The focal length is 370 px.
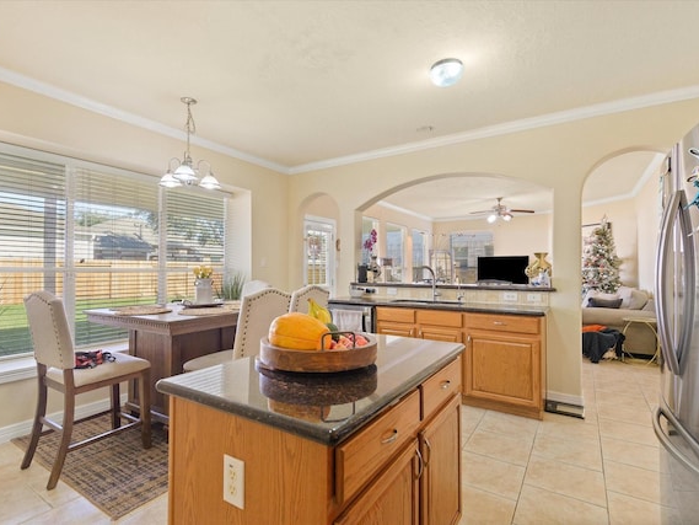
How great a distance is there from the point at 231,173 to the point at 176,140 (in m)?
0.71

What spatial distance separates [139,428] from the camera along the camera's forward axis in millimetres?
2746

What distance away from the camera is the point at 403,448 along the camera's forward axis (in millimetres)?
1112

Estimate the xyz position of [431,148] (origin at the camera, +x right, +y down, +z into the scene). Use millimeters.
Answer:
(870, -1216, 3970)

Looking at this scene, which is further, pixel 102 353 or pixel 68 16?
pixel 102 353

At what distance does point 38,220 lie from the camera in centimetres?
289

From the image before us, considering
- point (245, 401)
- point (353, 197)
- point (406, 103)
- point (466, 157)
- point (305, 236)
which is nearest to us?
point (245, 401)

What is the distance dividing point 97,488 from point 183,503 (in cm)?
146

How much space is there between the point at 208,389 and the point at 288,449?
0.32 meters

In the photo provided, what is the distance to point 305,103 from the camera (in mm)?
3068

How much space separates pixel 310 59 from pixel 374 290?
101 inches

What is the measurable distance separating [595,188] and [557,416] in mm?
4789

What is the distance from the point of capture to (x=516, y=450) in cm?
254

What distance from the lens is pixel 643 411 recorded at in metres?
3.18

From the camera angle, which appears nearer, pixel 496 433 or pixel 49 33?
pixel 49 33

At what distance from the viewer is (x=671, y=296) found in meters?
1.38

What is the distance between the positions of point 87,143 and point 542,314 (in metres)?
3.91

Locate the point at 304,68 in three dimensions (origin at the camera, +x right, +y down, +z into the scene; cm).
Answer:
(-31, -132, 252)

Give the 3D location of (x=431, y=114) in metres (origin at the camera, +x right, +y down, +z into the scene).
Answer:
(0.72, -1.31, 3.30)

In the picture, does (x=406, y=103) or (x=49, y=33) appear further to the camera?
(x=406, y=103)

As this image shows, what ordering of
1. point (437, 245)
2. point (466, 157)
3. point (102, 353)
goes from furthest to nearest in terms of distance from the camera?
point (437, 245), point (466, 157), point (102, 353)

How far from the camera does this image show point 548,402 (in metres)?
3.26

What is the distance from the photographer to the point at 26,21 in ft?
6.59
